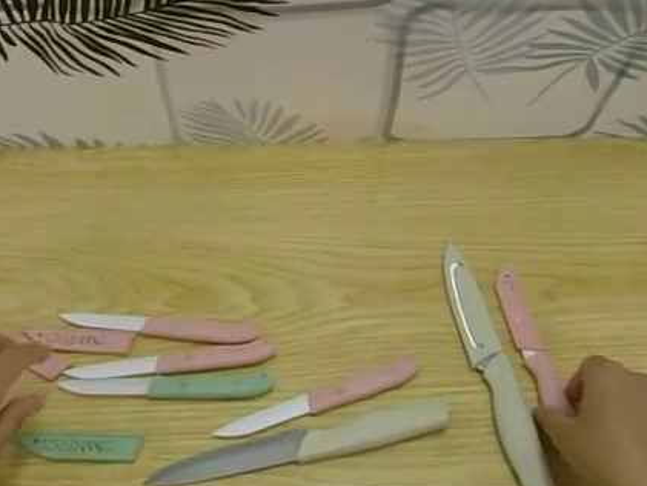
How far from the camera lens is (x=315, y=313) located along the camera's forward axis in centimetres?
62.3

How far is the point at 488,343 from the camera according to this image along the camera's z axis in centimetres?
61.4

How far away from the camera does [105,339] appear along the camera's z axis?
23.58 inches

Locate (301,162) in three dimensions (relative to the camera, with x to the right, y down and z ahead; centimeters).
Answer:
(-2.0, -8.2, 72.4)

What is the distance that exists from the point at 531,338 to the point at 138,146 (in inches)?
15.07

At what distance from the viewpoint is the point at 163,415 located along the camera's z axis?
0.568 m

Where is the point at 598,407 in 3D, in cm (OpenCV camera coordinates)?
(16.1, 10.4, 50.6)

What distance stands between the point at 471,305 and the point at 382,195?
13.6cm

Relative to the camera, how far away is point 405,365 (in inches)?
23.52

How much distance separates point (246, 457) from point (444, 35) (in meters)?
0.368

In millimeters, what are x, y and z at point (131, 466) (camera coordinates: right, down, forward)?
(-127, 160, 548)

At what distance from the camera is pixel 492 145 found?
2.464 feet

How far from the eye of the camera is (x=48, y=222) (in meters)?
0.667

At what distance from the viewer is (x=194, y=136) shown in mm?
721

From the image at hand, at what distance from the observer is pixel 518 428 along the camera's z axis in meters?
0.568
